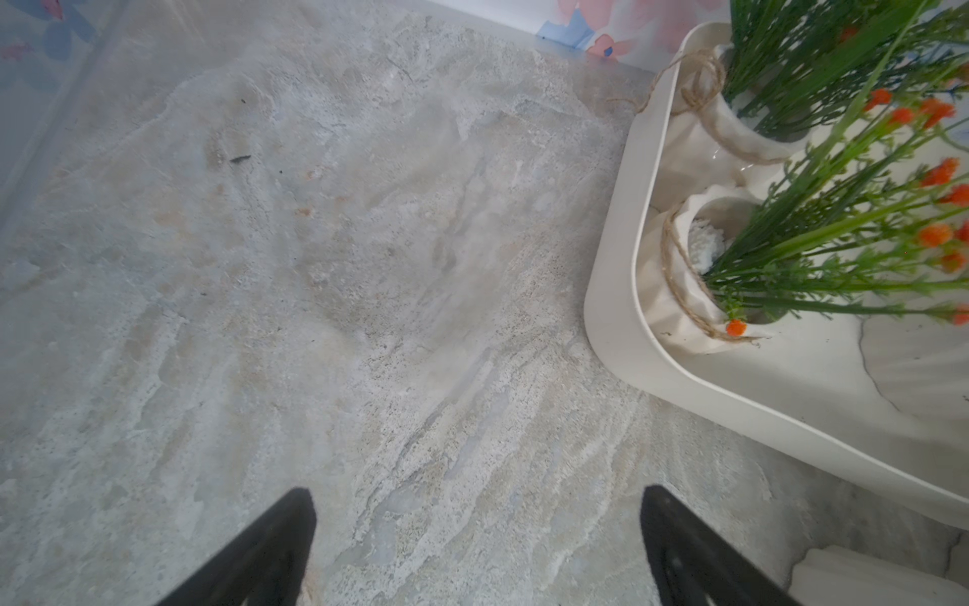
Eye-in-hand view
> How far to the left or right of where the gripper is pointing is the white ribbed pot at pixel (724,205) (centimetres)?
Right 14.3 centimetres.
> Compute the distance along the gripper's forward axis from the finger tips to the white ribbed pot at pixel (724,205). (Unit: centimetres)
Around 13.7 centimetres.
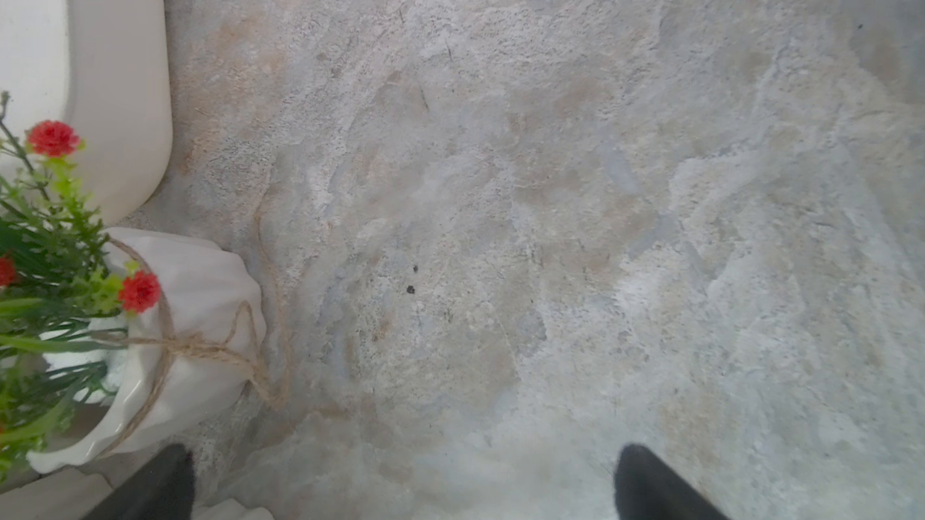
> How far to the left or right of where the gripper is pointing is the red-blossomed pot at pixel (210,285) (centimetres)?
Left 9.9 centimetres.
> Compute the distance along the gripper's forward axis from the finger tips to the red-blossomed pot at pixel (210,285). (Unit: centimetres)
Around 11.4 centimetres.
